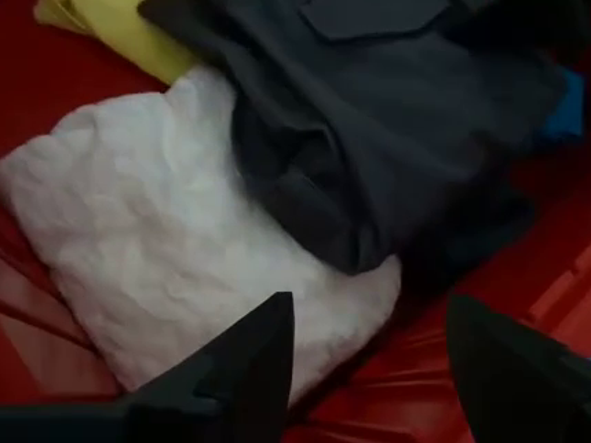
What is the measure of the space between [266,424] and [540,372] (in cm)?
4.6

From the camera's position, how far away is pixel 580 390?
2.25 inches

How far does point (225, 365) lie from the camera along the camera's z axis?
69 millimetres

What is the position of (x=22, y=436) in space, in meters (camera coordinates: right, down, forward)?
(-0.021, 0.017, 0.037)

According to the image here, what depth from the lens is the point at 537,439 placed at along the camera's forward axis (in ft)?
0.207

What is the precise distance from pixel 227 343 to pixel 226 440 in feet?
0.070

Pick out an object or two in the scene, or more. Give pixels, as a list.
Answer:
- white cloth (157, 245)

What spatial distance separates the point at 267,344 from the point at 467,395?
44mm

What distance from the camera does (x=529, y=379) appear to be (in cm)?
6.5

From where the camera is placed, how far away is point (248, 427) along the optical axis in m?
0.066

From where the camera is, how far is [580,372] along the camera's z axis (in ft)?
0.204

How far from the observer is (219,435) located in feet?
0.178

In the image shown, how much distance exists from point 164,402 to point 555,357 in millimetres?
59

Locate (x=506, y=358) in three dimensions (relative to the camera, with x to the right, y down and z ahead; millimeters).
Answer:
(36, 23, 72)

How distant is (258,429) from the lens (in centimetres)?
7.1
